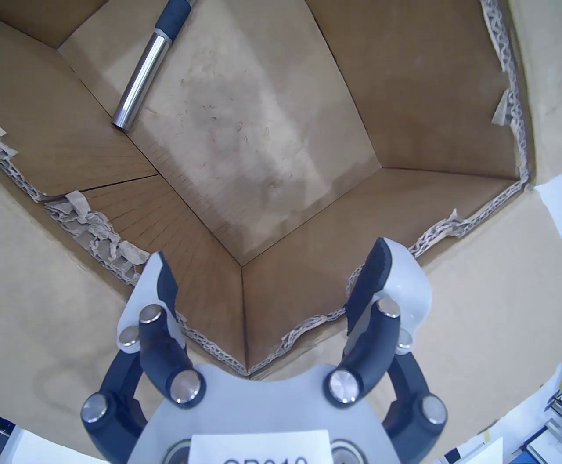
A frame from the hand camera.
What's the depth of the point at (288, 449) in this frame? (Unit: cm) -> 6.0 centimetres.
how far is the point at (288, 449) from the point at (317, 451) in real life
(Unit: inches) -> 0.3 inches.
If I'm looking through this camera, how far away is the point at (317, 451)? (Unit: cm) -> 5.8 centimetres.
